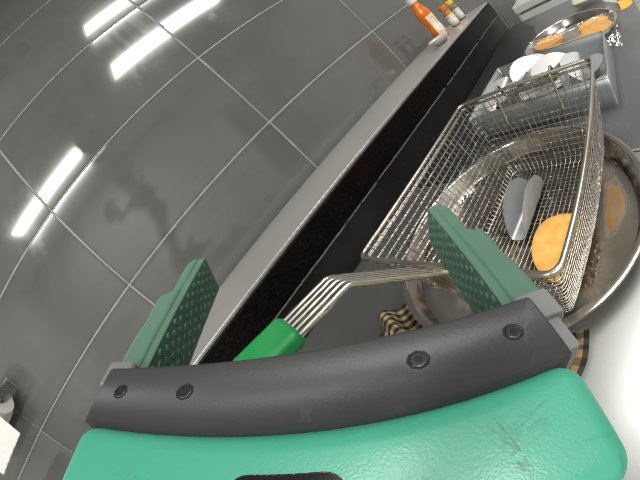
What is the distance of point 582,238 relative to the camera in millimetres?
201

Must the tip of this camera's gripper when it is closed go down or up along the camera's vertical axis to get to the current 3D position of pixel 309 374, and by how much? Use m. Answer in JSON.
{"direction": "down", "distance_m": 0.022}

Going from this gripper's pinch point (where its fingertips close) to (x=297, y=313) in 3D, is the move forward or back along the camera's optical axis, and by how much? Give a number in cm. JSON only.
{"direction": "forward", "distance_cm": 6.7}

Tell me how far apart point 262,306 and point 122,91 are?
70.8 cm

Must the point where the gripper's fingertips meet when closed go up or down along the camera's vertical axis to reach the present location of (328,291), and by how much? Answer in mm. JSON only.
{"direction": "down", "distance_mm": 31}

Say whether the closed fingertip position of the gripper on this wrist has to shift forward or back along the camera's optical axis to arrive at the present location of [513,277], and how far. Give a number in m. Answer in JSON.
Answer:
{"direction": "back", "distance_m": 0.068}

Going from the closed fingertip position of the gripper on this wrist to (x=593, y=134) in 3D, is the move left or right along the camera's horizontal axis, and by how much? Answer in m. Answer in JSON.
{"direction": "right", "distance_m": 0.268}

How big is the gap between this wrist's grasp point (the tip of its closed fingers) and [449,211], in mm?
65

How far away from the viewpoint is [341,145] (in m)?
0.898

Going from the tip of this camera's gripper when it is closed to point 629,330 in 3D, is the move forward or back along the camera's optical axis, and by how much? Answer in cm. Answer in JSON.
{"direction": "forward", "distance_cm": 2.5}

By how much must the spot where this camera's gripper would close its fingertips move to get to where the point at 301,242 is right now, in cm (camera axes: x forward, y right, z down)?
(46.7, -3.5, 0.0)

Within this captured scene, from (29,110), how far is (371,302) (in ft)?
3.393

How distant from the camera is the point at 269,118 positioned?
2.876 ft

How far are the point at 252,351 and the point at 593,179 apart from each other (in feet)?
1.105

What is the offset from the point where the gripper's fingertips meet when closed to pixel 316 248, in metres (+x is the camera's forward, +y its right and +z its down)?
(0.480, -0.005, 0.012)

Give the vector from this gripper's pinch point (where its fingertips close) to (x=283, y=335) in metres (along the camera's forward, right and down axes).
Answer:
(0.040, -0.021, 0.055)

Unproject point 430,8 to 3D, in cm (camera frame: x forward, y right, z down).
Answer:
(118.0, 53.5, -112.0)

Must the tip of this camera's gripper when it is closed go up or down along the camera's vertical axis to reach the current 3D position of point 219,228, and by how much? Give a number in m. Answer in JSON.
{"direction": "up", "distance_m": 0.036}

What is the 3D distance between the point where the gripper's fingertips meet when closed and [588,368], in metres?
0.268

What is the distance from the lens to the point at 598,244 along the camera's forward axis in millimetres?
254
